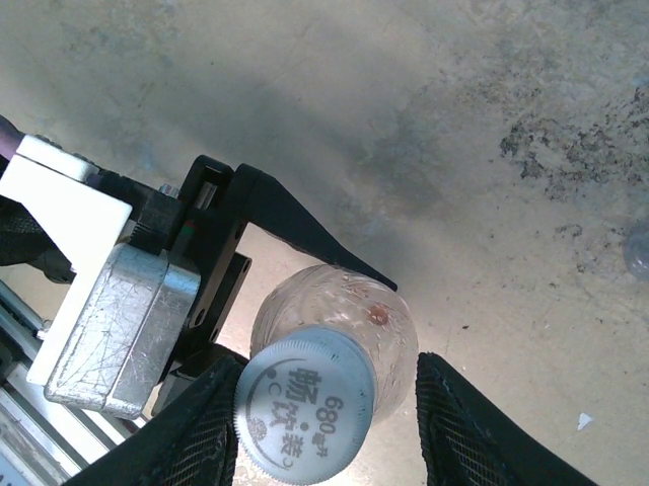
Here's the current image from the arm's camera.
Compute the depth of the pale-grey cap at <304, 406> in camera coordinates.
Options: 4.3 centimetres | 8.4 centimetres | 1.1 centimetres | 2.2 centimetres
=> 8.4 centimetres
Point <117, 44> or point <317, 338>: which one is farther away from the camera?
Options: point <317, 338> | point <117, 44>
=> point <117, 44>
What distance is point <220, 402> from the camera at?
Options: 5.1 centimetres | 7.8 centimetres
=> 7.8 centimetres
which of point <343, 372> and point <543, 86> does the camera see from farther away
Options: point <543, 86> | point <343, 372>
=> point <543, 86>
Quick one: depth of point <234, 373>?
Options: 8.8 centimetres | 13.8 centimetres
=> 8.8 centimetres
Camera-to-point <425, 452> range?
Options: 8.9 centimetres | 36.1 centimetres | 17.9 centimetres
=> 8.9 centimetres
